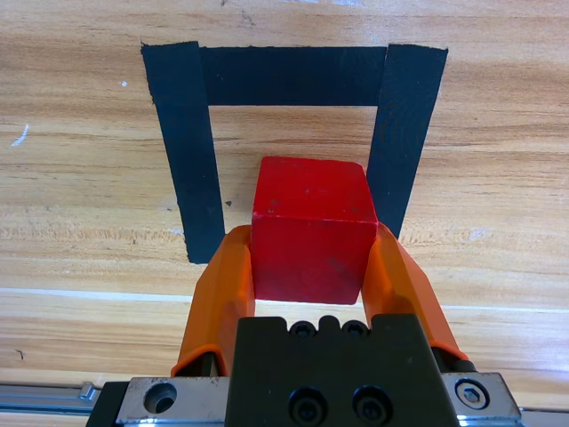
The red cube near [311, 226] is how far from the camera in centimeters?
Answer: about 11.5 cm
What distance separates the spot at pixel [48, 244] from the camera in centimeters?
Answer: about 17.8 cm
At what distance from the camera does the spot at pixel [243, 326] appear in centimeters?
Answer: about 8.0 cm
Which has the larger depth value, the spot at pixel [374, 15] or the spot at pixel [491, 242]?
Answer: the spot at pixel [491, 242]
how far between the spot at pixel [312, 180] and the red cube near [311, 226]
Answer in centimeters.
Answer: about 2.2 cm
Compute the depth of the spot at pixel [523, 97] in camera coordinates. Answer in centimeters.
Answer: about 12.2 cm
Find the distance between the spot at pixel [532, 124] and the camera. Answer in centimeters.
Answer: about 12.7 cm
